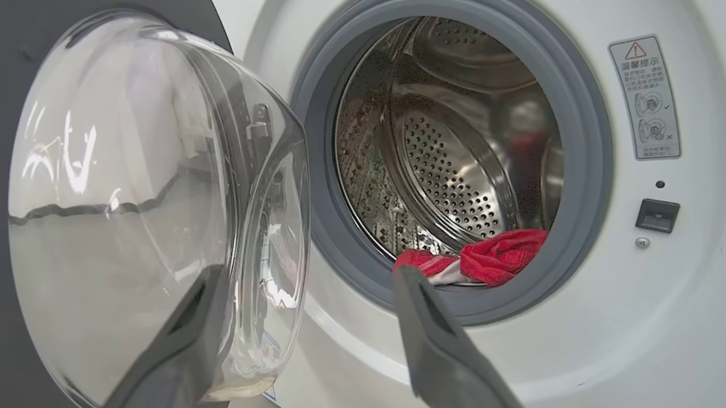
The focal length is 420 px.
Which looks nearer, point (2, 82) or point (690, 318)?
point (2, 82)

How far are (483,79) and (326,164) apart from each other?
315 mm

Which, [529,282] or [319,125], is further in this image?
[319,125]

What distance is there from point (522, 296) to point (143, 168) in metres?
0.34

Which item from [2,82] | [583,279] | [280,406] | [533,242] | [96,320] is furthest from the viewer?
[280,406]

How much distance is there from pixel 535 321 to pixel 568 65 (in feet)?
0.72

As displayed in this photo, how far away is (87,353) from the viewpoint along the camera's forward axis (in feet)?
0.69

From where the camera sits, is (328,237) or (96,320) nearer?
(96,320)

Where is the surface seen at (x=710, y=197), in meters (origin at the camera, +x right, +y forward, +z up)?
(0.224, 0.299, 0.004)

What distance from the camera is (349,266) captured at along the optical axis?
0.51 metres

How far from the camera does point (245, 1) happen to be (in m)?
0.45

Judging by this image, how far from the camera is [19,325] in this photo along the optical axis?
0.17m

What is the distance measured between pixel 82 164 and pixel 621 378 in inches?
16.28

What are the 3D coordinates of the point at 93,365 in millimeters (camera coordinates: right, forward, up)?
(-153, 215, -93)

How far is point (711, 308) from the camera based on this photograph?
0.30 meters

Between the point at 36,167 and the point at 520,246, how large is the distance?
44.3 cm

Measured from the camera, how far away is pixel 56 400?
0.630ft

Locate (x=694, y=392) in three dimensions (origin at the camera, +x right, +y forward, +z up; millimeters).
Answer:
(237, 324, -135)

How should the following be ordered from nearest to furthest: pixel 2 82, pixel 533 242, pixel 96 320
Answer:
pixel 2 82 < pixel 96 320 < pixel 533 242

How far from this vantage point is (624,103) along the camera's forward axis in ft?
1.03

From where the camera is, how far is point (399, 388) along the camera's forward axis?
0.49 meters

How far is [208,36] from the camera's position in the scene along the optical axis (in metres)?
0.36

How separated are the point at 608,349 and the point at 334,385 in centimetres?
33.6
